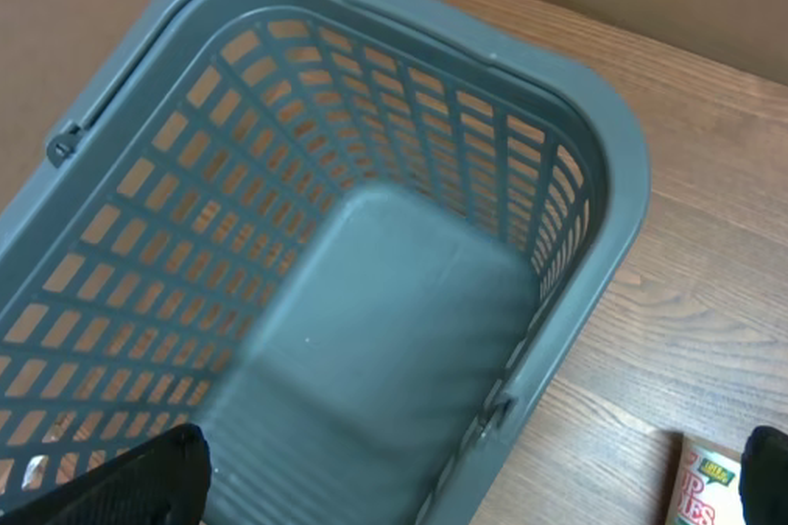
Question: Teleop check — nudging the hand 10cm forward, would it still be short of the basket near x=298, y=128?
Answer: yes

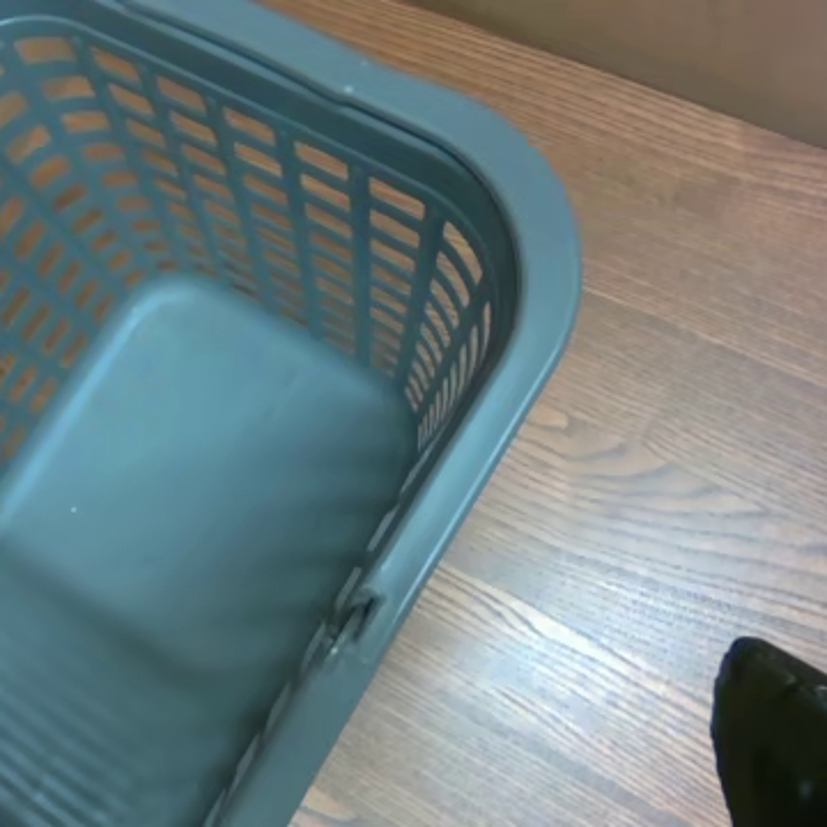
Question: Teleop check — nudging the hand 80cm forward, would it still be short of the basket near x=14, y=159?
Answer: no

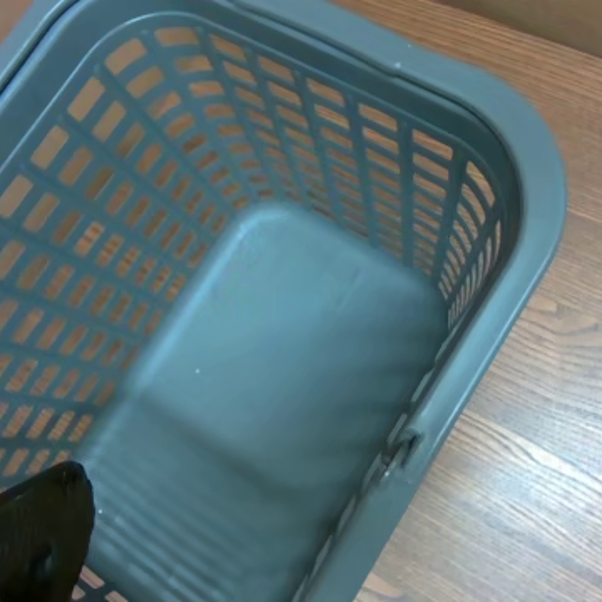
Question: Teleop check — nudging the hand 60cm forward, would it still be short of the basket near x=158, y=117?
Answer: no

